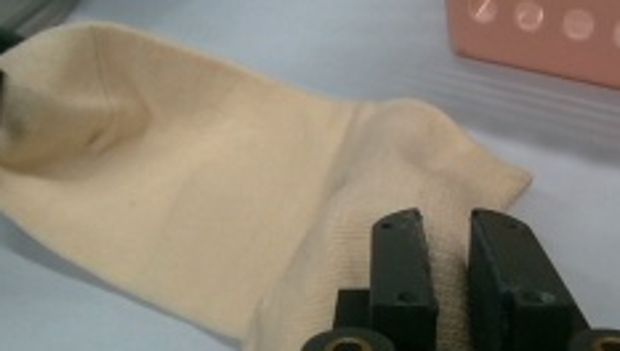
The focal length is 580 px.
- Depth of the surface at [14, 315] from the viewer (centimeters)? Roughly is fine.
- Approx. 16 cm.
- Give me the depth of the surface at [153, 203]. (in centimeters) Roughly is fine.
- Approx. 18 cm.
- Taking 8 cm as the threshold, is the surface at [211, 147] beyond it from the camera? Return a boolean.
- True
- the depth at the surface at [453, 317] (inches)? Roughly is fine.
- Approx. 4 in.
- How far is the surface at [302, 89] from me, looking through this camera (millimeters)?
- Approx. 195 mm.
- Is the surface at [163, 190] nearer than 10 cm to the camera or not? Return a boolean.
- False
